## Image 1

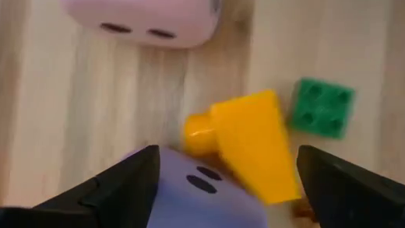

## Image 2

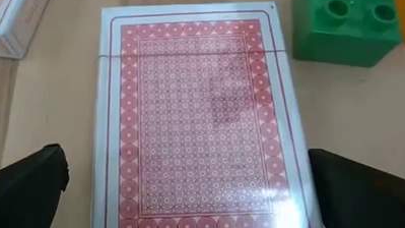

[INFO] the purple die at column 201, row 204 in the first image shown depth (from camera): 10.0 centimeters
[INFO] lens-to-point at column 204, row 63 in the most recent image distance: 12.2 centimeters
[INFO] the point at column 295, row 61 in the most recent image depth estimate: 14.2 centimeters
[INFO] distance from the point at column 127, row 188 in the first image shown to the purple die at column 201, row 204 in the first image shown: 3.7 centimeters
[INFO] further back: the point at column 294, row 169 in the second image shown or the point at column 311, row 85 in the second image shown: the point at column 311, row 85 in the second image shown
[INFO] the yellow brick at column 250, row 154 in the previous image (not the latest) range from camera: 14.1 centimeters
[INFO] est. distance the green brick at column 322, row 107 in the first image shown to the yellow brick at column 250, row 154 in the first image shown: 5.1 centimeters
